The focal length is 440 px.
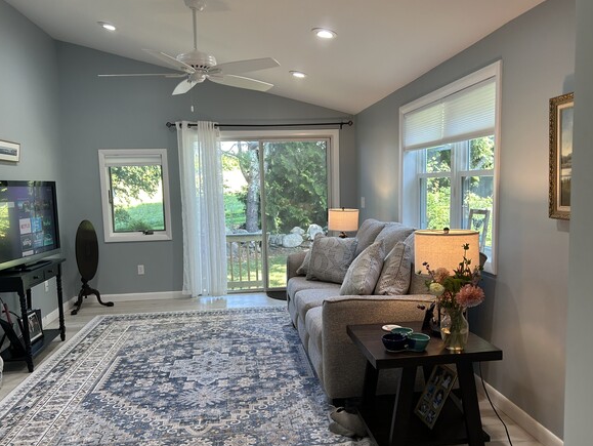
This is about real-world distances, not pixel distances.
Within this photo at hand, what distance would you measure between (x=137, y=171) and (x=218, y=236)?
1250 millimetres

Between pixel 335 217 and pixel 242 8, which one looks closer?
pixel 242 8

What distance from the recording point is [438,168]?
141 inches

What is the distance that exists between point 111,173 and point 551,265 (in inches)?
188

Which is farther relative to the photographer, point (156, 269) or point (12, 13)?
point (156, 269)

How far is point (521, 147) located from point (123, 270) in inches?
180

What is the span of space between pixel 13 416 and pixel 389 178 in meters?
3.56

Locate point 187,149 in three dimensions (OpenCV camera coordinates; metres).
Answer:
(-1.29, -0.87, 5.29)

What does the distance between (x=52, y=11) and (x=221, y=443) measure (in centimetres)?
401

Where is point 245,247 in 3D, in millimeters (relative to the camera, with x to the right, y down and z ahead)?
(-674, 325, 5845)

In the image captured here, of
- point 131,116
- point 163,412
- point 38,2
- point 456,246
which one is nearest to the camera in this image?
point 456,246

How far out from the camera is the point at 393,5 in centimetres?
251

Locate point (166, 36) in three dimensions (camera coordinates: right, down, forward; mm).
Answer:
(-1188, -1700, 4098)

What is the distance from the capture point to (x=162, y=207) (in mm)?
5442

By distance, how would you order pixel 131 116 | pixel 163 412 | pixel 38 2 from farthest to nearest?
pixel 131 116 > pixel 38 2 > pixel 163 412

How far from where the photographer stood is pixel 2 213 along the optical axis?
3.34 meters

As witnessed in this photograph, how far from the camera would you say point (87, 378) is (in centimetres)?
316

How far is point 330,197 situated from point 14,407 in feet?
13.0

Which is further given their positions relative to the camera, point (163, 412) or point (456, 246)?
point (163, 412)

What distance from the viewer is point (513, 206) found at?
2.46m

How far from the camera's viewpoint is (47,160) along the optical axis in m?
4.78

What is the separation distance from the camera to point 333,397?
2.60 m

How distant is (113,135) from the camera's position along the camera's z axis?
17.3ft
